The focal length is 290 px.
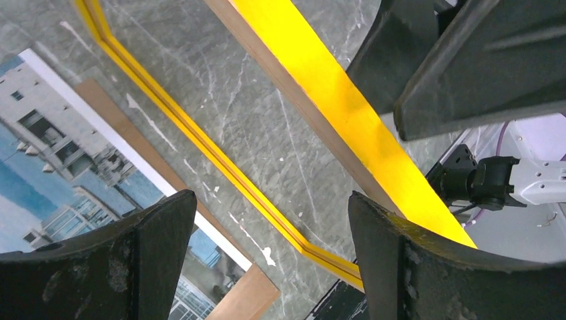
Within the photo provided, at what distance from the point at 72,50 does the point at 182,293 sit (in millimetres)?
348

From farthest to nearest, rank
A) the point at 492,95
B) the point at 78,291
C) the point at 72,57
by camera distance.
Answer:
the point at 72,57 → the point at 492,95 → the point at 78,291

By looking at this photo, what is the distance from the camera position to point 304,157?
0.479 m

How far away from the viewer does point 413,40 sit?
0.157 meters

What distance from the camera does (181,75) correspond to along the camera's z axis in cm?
41.0

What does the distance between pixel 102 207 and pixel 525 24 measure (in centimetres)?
41.8

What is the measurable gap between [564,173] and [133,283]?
0.545 meters

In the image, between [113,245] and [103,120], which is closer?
[113,245]

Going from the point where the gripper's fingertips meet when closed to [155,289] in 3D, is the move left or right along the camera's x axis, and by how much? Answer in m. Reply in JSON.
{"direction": "left", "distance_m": 0.040}

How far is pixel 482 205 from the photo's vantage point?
492 mm

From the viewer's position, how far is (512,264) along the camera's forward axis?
2.30 inches

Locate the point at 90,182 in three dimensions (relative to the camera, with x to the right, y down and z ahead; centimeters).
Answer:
(-24.0, 2.5, 35.6)

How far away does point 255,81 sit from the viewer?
0.454 meters

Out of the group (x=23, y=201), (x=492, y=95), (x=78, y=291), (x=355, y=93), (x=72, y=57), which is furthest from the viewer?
(x=72, y=57)

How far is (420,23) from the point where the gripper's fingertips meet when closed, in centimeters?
12.4

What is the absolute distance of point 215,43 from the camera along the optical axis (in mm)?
432

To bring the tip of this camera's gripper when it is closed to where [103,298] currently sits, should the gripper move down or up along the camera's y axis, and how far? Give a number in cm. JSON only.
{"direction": "down", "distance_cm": 1.8}

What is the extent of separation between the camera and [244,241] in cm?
43.4

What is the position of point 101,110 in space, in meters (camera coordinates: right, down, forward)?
(-0.232, -0.066, 0.367)

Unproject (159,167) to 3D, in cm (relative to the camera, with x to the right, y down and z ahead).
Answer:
(-16.7, 0.7, 38.9)

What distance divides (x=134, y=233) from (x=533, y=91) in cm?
13.3

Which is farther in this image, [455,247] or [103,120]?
[103,120]

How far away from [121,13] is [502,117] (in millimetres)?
451

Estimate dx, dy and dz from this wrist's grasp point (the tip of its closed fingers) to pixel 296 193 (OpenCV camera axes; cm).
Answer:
(2.8, 3.4, 32.1)

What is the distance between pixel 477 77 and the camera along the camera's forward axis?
8.8cm

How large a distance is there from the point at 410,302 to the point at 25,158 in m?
0.423

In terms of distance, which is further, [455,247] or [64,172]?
[64,172]
